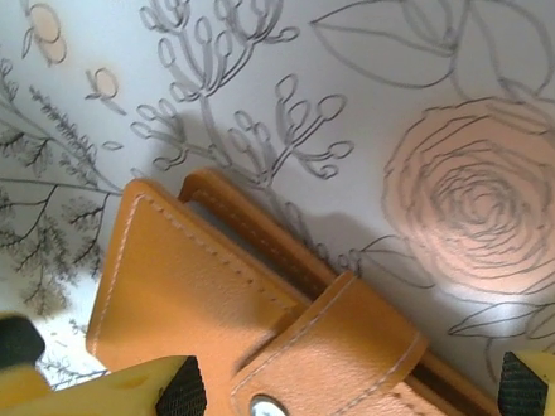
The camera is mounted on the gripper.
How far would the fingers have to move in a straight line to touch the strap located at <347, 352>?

0.5cm

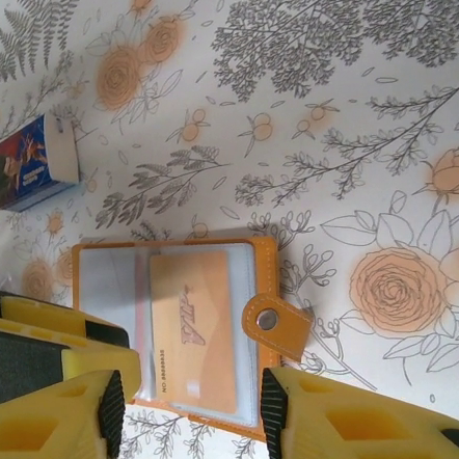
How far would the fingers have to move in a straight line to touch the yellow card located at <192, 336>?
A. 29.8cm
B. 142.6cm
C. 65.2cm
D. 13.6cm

D

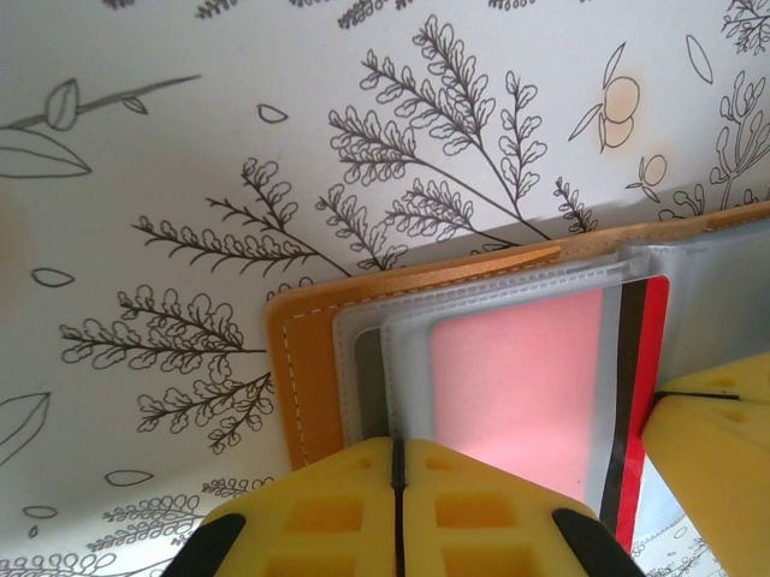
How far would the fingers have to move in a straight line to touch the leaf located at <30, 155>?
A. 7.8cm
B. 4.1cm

A

